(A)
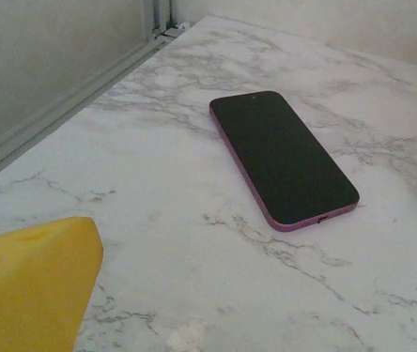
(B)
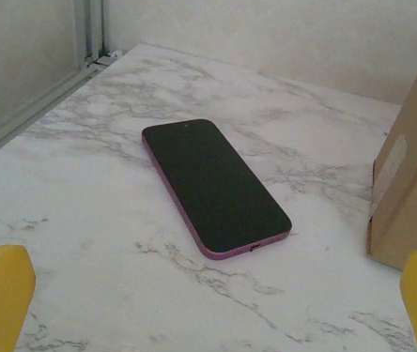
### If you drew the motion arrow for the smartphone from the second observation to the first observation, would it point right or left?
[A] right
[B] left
A

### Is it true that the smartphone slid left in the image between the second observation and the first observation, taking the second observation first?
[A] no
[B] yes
A

